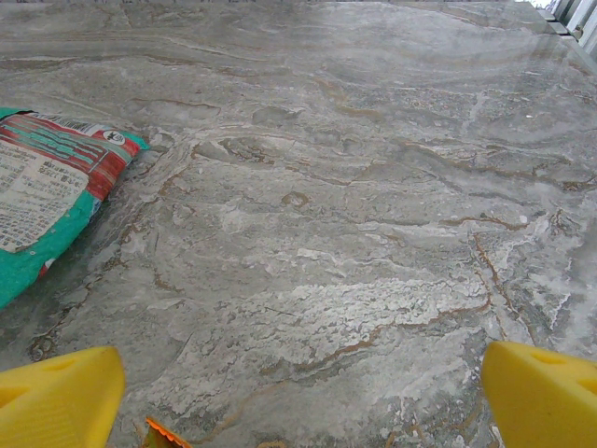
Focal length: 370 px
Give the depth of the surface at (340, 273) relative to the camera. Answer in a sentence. The estimated depth of the surface at (340, 273) from the camera is 6.9 in.
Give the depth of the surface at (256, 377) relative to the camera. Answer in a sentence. The estimated depth of the surface at (256, 377) from the camera is 5.8 in.
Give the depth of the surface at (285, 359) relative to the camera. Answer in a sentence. The estimated depth of the surface at (285, 359) from the camera is 5.9 in.
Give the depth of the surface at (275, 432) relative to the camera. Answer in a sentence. The estimated depth of the surface at (275, 432) from the camera is 5.3 in.
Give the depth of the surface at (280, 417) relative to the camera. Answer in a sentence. The estimated depth of the surface at (280, 417) from the camera is 5.4 in.
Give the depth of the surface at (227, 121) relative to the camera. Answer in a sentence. The estimated depth of the surface at (227, 121) from the camera is 9.7 in.
